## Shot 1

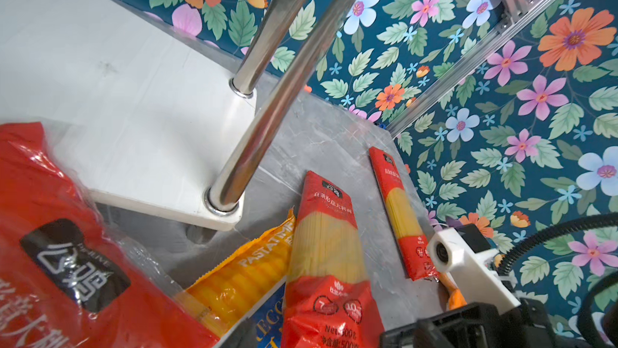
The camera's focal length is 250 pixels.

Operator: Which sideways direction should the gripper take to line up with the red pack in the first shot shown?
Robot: Right.
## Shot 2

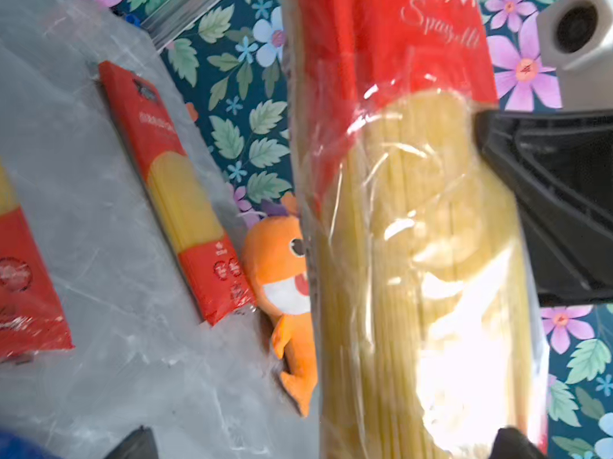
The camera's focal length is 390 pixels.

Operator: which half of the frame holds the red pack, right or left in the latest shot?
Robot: Left.
